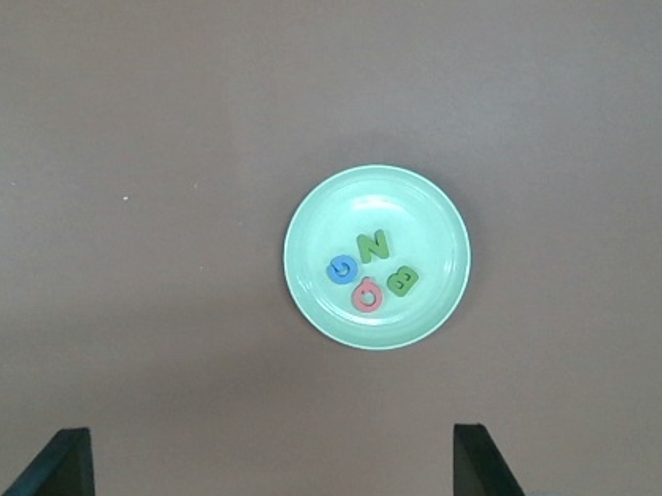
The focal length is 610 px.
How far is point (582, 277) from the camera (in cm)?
66.3
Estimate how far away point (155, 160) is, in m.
0.691
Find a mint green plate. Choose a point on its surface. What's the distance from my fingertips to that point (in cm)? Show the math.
Where the fingertips would meet: pixel (273, 436), depth ≈ 16.4 cm
Mint green plate: pixel (378, 251), depth ≈ 67.5 cm
Forward = object depth − fingertip depth = 67.5 − 16.4 = 51.1 cm
Right of the fingertips ≈ 8.2 cm
Down from the fingertips ≈ -1.8 cm
Straight-line distance = √(forward² + right² + down²) = √(51.1² + 8.2² + (-1.8)²) = 51.8 cm
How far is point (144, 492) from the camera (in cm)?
70.7
